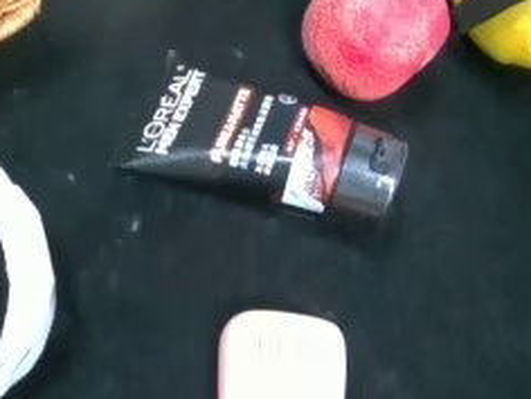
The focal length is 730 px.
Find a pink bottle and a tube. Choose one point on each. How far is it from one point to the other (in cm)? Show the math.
Pink bottle: at (282, 348), depth ~ 29.8 cm
Tube: at (232, 138), depth ~ 33.5 cm
Offset in the image plane ~ 9.4 cm
Depth offset = 33.5 - 29.8 = 3.7 cm
Distance = sqrt(offset in the image plane**2 + depth offset**2) = sqrt(9.4**2 + 3.7**2) = 10.1 cm
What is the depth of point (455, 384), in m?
0.352
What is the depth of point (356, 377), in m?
0.336
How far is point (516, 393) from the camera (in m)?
0.360
